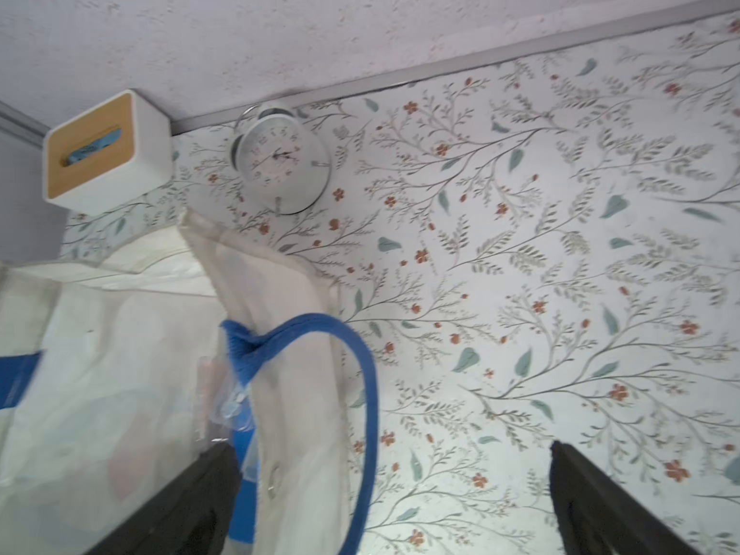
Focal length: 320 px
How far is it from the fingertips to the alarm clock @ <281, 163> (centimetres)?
40.5 centimetres

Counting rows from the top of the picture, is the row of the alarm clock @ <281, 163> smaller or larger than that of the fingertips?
smaller

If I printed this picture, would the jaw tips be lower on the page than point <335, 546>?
no

